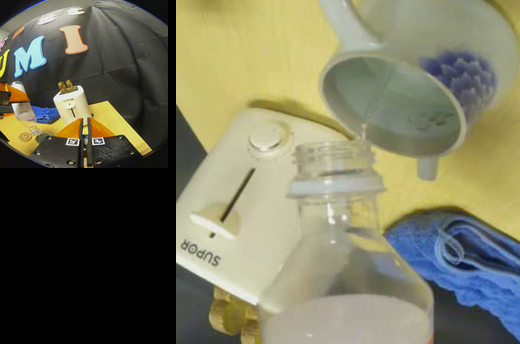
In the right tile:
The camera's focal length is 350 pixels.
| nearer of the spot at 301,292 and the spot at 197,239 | the spot at 301,292 |
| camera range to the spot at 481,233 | 11.4 in |
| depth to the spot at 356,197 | 4.1 in |
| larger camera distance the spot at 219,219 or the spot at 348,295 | the spot at 219,219 |
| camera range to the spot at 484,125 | 7.9 in |
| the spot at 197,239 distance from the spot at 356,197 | 8.0 in |
